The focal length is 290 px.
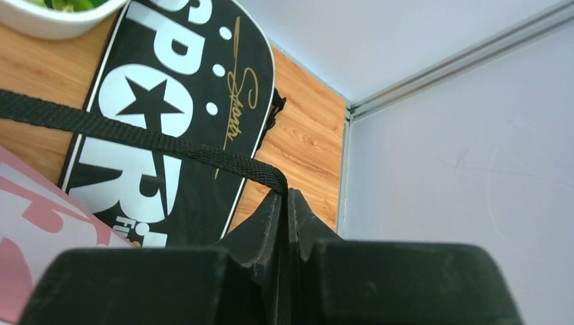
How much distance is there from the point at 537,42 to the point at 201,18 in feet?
1.747

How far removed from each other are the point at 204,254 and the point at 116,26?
408 mm

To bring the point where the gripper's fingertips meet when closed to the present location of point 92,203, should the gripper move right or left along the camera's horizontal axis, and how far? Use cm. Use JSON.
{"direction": "left", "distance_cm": 18.6}

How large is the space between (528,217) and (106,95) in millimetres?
547

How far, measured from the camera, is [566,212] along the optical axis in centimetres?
35.7

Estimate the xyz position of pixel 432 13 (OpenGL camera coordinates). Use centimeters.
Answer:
(25.1, 24.8, -48.5)

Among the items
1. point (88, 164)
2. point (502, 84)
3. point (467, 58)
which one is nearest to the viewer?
point (88, 164)

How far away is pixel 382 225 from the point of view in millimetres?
543

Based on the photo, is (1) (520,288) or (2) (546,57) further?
(2) (546,57)

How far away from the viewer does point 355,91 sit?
0.673m

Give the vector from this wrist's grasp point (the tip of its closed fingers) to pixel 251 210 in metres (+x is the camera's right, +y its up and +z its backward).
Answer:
(-0.042, -0.056, -0.282)

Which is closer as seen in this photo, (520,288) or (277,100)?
(520,288)

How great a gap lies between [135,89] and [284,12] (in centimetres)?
31.4

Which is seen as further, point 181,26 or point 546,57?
point 546,57

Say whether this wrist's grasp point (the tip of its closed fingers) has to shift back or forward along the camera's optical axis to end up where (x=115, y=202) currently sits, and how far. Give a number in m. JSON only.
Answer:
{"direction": "forward", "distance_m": 0.151}

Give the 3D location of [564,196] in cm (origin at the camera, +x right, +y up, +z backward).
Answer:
(35.5, -4.5, -36.4)

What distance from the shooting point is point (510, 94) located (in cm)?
46.2

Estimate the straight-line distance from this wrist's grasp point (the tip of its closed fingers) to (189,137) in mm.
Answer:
246

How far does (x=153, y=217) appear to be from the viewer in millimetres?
316

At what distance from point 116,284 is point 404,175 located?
1.885ft

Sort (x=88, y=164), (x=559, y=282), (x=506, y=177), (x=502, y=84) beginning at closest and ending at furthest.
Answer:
(x=88, y=164)
(x=559, y=282)
(x=506, y=177)
(x=502, y=84)

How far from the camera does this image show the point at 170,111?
1.165 feet

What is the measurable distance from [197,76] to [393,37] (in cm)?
37.0

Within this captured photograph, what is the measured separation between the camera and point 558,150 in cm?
38.7

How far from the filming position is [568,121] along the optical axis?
39.2 centimetres

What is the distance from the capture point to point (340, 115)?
2.122ft

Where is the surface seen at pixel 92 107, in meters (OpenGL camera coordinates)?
(-0.208, 0.058, -0.312)
